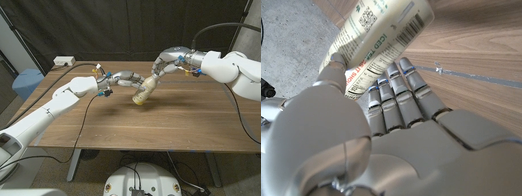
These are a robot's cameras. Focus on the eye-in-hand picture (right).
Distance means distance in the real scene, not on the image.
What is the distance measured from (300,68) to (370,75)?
0.798 m

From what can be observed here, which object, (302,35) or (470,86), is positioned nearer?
(470,86)

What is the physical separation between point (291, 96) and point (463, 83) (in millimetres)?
895

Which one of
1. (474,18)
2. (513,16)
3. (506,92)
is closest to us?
(513,16)

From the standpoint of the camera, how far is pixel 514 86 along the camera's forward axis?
0.277m

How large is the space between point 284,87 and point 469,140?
93.3 centimetres

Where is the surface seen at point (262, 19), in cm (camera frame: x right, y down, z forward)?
(-64.2, -35.5, 57.4)

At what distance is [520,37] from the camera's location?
0.649ft

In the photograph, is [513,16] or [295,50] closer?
[513,16]

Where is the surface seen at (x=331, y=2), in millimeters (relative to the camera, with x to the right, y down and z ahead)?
(-253, -369, 519)

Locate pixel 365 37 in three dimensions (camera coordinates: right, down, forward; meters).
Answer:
(-0.023, -0.049, 0.111)

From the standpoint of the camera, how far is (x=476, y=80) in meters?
0.335

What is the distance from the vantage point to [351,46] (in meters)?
0.117

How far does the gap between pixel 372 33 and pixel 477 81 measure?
31.8 cm

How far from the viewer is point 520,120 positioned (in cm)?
35.1

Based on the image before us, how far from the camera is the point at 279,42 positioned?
634 mm

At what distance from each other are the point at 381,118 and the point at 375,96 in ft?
0.092

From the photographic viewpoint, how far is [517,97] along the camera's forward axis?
294mm

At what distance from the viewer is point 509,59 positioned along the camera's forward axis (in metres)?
0.234

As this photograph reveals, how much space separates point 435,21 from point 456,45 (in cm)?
6.4

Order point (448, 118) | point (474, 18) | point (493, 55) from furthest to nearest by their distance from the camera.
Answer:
point (493, 55) → point (474, 18) → point (448, 118)

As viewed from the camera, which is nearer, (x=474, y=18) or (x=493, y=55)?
(x=474, y=18)

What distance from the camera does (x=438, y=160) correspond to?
2.39 inches
